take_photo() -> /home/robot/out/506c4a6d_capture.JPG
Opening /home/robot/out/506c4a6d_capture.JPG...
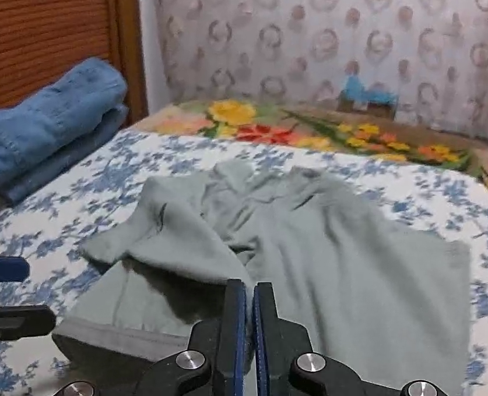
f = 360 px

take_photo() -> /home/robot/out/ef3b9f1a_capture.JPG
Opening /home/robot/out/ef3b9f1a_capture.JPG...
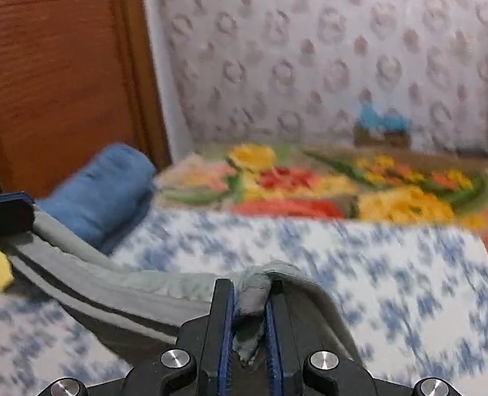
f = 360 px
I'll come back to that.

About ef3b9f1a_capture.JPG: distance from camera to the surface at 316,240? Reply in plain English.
Around 0.50 m.

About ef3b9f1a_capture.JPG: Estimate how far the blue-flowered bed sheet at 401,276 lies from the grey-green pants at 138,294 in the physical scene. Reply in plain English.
Looks like 0.36 m.

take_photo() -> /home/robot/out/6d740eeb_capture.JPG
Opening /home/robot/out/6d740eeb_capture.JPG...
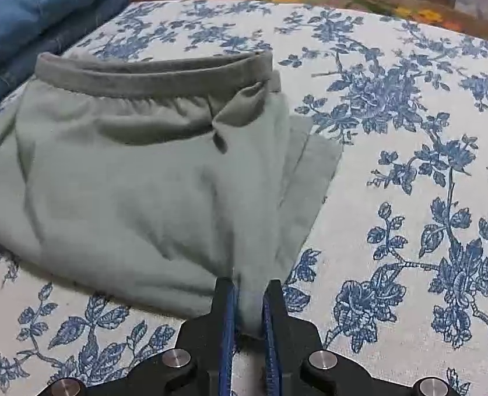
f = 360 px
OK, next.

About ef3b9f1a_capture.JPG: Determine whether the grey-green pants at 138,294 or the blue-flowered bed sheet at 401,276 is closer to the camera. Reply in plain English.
That would be the grey-green pants.

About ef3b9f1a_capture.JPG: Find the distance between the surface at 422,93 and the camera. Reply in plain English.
About 1.85 m from the camera.

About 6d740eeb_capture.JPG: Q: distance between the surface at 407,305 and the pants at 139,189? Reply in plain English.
Roughly 0.12 m in a straight line.

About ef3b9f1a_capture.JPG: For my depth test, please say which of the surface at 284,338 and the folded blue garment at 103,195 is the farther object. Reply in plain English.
The folded blue garment at 103,195 is more distant.

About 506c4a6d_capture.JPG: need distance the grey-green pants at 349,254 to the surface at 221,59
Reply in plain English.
Looks like 2.12 m.

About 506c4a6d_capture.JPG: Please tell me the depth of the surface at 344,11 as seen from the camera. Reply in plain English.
It's 1.79 m away.

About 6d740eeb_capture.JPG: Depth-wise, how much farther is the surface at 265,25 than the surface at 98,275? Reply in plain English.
Just about 0.16 m.

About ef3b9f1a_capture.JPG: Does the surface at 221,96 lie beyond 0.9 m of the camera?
yep

